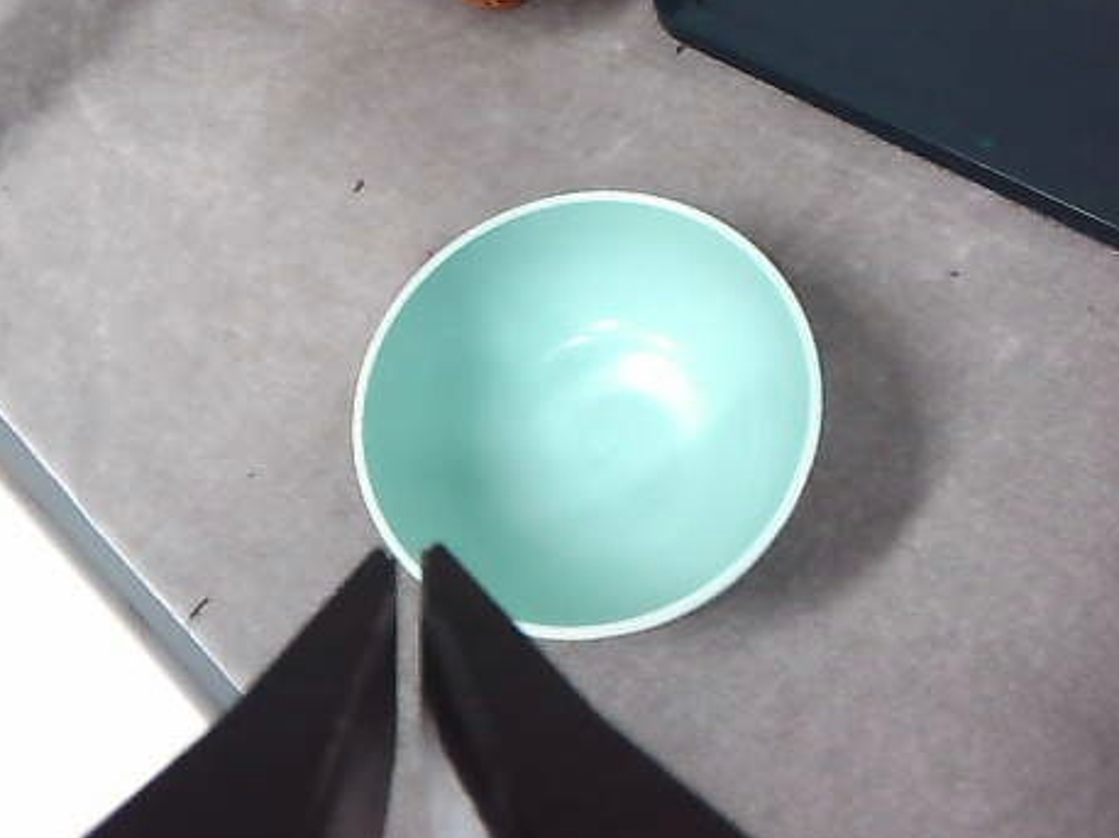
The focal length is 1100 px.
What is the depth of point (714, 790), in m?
0.282
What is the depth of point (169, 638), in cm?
35.7
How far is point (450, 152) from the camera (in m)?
0.394
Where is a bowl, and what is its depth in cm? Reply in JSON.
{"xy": [590, 409], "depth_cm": 33.5}
